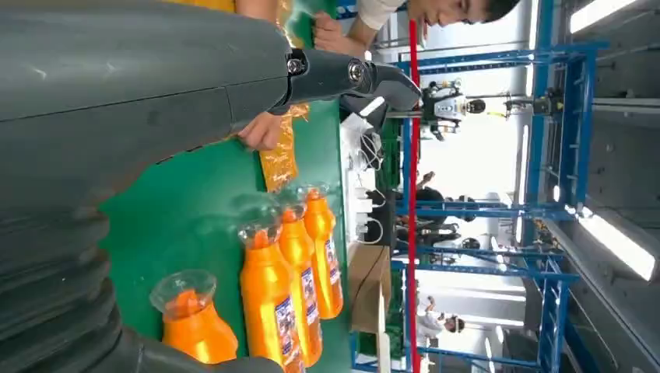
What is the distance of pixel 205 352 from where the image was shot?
1.029 feet

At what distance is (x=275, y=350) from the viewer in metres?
0.450

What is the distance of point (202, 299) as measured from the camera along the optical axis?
12.66 inches

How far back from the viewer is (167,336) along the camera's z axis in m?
0.310
